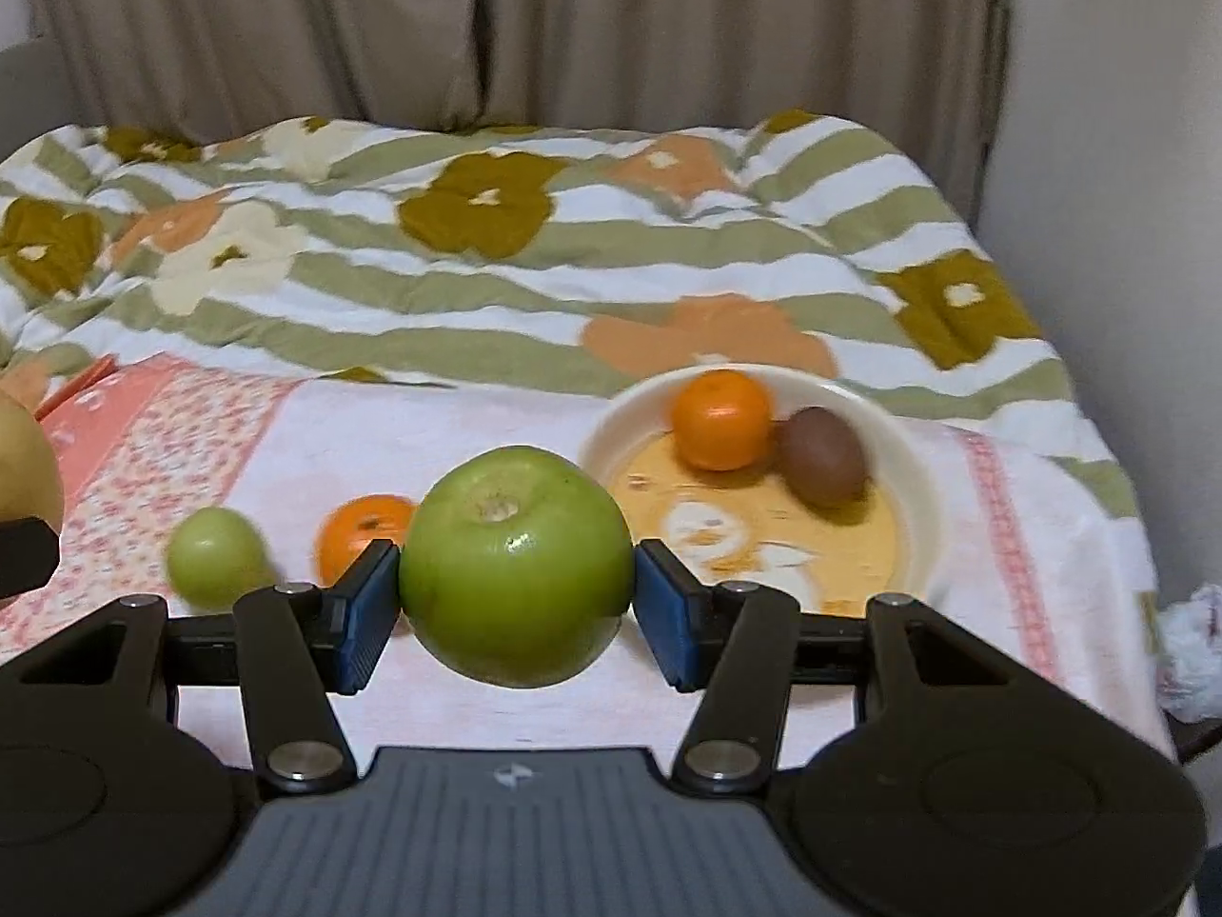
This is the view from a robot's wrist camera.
How much jaw opening does the green apple at pixel x=514, y=562 require?
Around 0.04 meters across.
Which sits in front relative to the camera, the small green fruit at pixel x=215, y=546 or the green apple at pixel x=514, y=562?
The green apple is nearer the lens.
How far off is the kiwi at pixel x=820, y=456 from the bowl at pixel x=914, y=468?
Roughly 0.06 meters in a straight line.
Which is closer to the camera if you compare the pale cloth at pixel x=422, y=443 and the kiwi at pixel x=820, y=456?
The kiwi, by the look of it.
